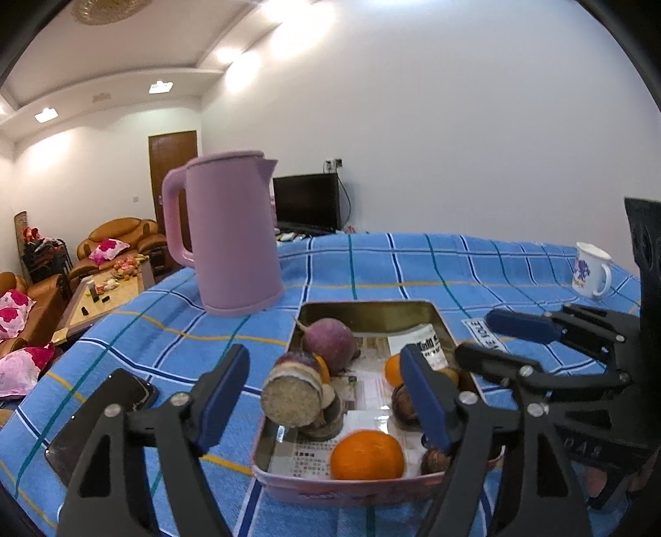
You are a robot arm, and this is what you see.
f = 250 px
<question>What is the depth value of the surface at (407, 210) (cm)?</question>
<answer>About 156.1 cm</answer>
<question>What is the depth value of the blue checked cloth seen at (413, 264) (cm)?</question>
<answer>About 43.2 cm</answer>
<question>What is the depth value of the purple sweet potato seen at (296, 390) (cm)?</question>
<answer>About 13.4 cm</answer>
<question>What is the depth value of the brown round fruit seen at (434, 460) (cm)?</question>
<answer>About 12.1 cm</answer>
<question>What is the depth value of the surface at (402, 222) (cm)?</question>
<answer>About 162.0 cm</answer>
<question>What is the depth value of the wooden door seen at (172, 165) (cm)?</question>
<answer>About 332.8 cm</answer>
